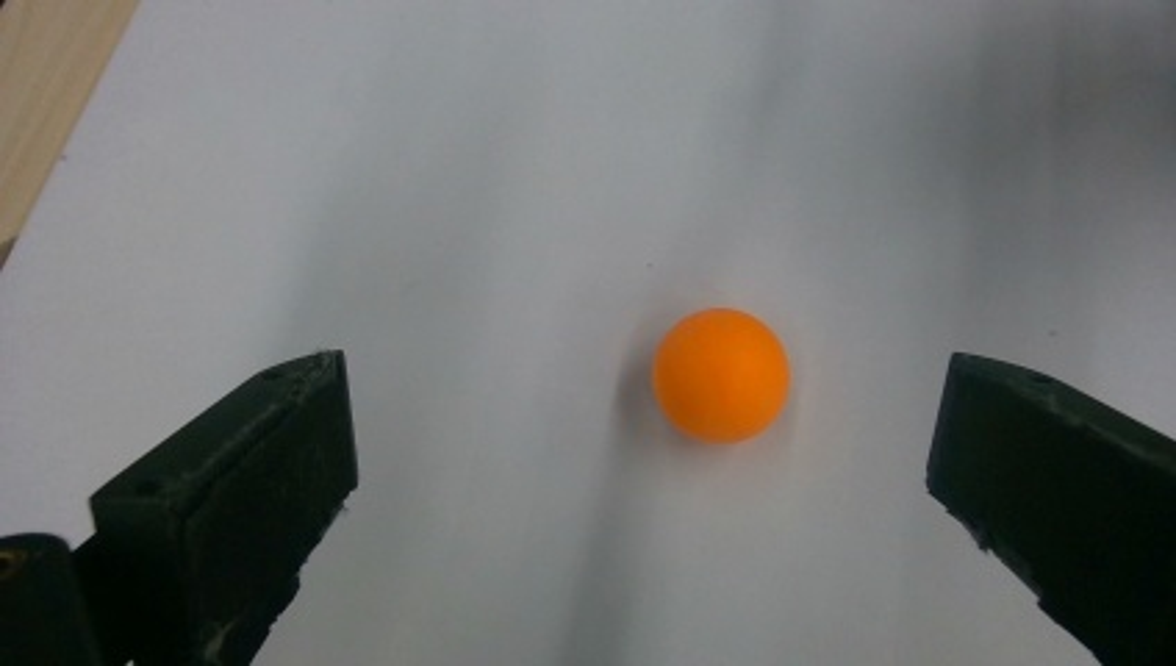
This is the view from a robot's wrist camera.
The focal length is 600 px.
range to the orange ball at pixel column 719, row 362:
161mm
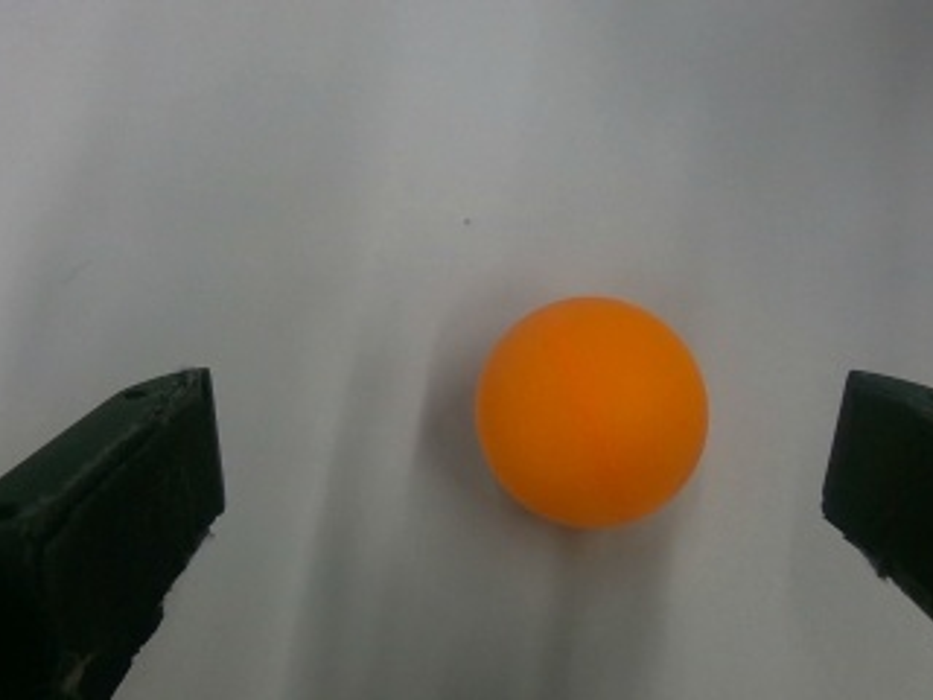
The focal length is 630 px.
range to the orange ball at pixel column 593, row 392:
93mm
